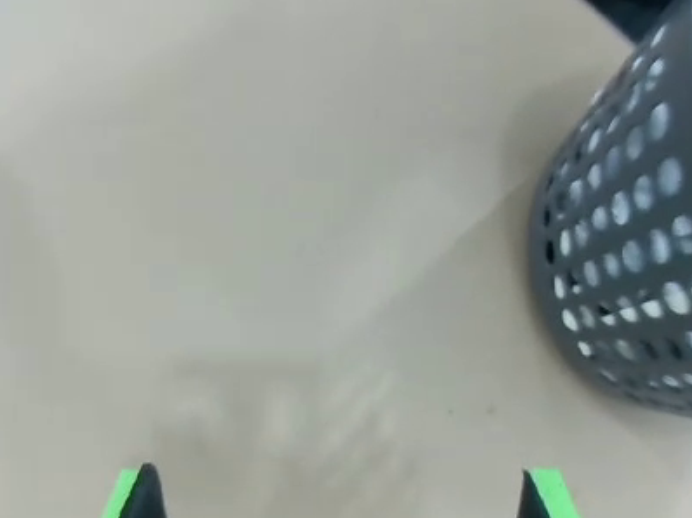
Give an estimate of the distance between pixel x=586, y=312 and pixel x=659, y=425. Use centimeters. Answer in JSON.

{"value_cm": 13.7}

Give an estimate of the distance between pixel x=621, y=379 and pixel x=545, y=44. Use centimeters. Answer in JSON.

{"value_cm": 24.6}

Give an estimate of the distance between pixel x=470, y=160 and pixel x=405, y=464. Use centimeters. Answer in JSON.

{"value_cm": 19.2}

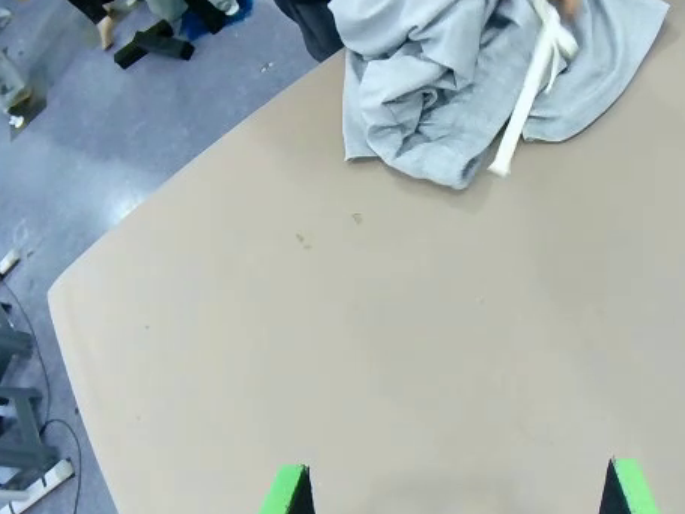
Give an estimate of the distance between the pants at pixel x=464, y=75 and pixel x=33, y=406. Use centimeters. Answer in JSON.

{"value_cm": 188.7}

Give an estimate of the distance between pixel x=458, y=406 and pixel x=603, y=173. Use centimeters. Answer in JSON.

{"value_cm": 23.1}

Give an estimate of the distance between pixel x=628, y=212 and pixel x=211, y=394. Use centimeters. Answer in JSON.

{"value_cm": 40.3}

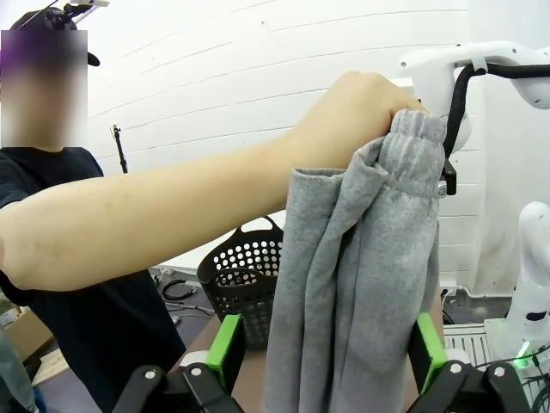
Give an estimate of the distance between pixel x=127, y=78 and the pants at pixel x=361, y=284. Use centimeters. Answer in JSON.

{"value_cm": 243.0}

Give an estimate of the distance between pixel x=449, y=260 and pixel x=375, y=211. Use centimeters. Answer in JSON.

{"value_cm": 192.0}

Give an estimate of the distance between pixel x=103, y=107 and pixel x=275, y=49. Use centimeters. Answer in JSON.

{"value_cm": 150.4}

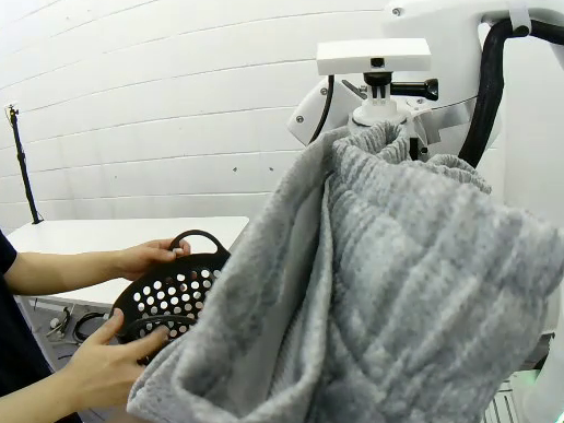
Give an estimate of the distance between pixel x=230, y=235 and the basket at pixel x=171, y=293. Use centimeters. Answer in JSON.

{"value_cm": 59.9}

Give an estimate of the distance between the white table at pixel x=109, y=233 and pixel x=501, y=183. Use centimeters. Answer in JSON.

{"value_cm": 161.5}

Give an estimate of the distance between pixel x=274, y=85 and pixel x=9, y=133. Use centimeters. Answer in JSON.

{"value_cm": 166.2}

